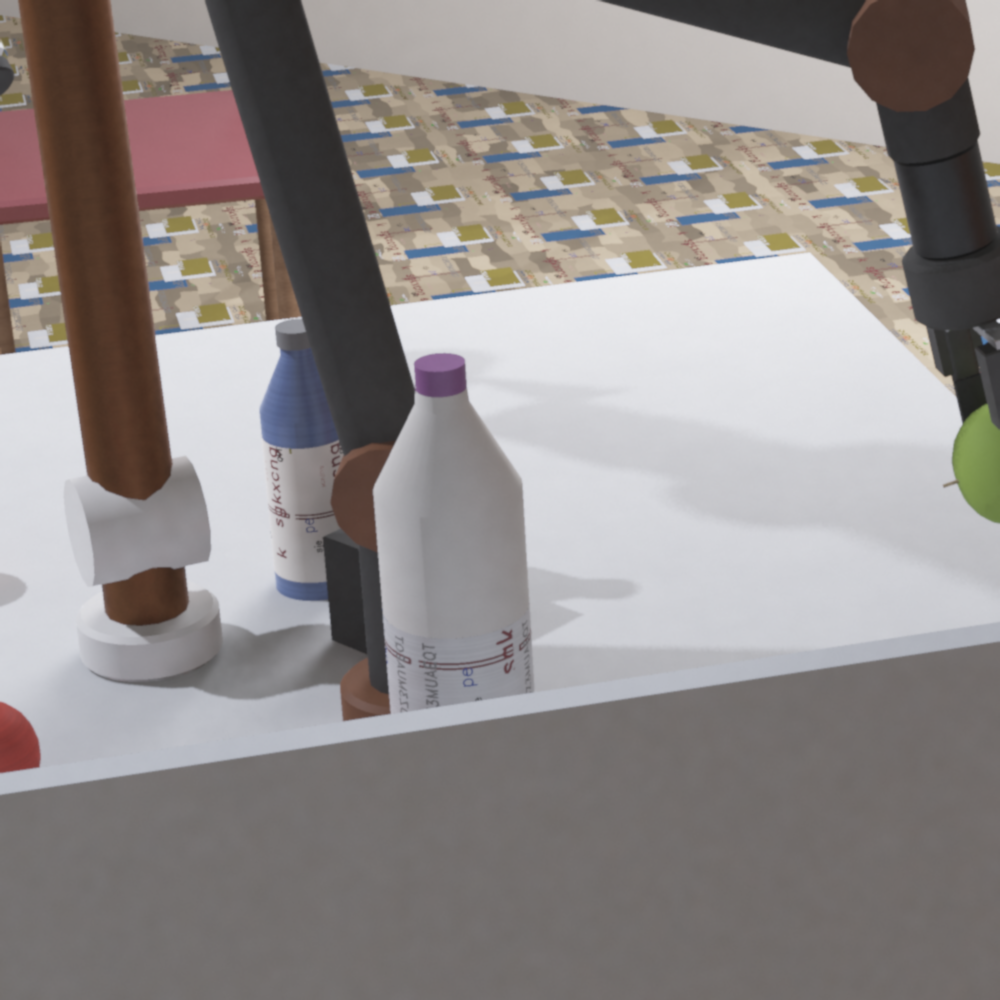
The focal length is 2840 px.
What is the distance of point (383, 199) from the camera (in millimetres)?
4900

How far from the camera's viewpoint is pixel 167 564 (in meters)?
1.955

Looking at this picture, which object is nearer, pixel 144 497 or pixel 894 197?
pixel 144 497

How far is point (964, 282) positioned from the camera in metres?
1.684

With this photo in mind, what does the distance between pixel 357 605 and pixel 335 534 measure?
0.052 m

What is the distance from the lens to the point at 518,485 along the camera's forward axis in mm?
1655

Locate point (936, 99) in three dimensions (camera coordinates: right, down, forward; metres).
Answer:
(0.251, -0.230, 1.631)

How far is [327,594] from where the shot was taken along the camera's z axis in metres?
2.068

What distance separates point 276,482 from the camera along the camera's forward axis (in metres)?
2.040

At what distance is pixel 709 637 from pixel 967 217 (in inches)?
16.63

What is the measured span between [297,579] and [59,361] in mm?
574

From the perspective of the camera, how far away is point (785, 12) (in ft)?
5.354

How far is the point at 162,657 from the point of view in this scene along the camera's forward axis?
77.03 inches

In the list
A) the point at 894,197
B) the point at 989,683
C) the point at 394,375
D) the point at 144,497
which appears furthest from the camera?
the point at 894,197

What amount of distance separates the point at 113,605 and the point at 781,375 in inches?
27.73

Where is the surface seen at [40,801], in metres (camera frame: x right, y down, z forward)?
(-0.214, 0.140, 1.321)

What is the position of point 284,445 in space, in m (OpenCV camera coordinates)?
(-0.154, -0.039, 2.022)

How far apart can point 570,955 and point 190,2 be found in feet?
15.440

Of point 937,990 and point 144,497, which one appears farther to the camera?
point 144,497

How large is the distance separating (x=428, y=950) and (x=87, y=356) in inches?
25.25

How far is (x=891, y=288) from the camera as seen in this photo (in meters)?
4.356

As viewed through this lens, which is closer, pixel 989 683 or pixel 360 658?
pixel 989 683

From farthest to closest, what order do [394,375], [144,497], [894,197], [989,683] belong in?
[894,197], [144,497], [394,375], [989,683]
